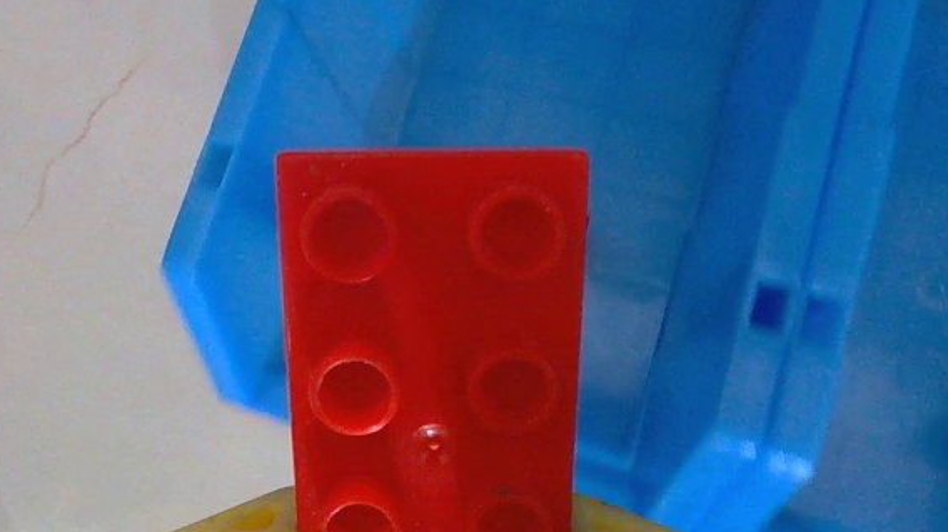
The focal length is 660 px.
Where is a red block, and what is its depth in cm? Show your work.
Pixel: (433, 266)
Opposite edges: (292, 418), (574, 418)
Size in pixels = 574 - 292 = 282 px
True size ≈ 3.1 cm
Depth = focal length × true size / size in pixels = 660 × 3.1 / 282 = 7.3 cm
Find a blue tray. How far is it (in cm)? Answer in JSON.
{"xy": [788, 245], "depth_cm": 14.5}
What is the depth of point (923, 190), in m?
0.241
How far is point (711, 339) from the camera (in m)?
0.166
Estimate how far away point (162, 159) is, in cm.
31.0
